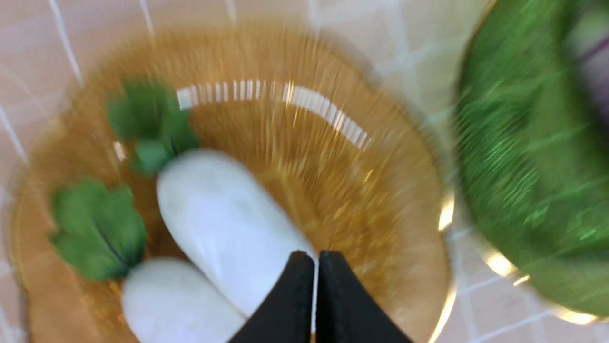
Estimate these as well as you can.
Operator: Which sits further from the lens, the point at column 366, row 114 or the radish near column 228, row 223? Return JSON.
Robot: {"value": "point at column 366, row 114"}
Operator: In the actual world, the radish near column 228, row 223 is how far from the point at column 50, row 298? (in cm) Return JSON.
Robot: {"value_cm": 11.7}
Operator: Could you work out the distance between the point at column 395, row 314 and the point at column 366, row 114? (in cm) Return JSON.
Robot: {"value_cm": 12.4}
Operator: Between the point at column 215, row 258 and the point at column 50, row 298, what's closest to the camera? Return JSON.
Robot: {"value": "point at column 215, row 258"}
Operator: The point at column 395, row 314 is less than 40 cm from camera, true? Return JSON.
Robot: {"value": true}
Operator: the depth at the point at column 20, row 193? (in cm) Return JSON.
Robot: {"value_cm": 21.1}
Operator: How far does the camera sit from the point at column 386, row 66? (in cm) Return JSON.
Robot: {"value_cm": 25.6}
